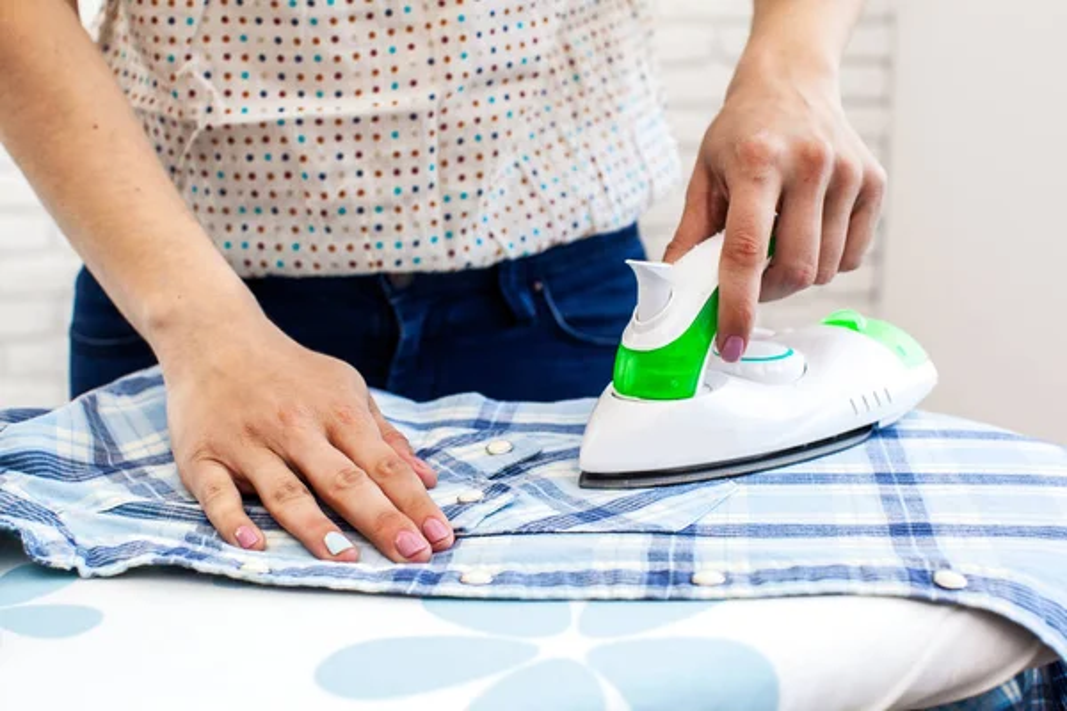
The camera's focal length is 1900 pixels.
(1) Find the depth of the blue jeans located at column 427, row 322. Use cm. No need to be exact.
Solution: approximately 131 centimetres
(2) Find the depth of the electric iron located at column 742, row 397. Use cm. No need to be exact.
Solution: approximately 112 centimetres
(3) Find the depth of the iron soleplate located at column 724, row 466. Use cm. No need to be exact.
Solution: approximately 111 centimetres
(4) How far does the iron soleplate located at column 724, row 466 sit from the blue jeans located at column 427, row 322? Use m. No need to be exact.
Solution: approximately 0.28 metres
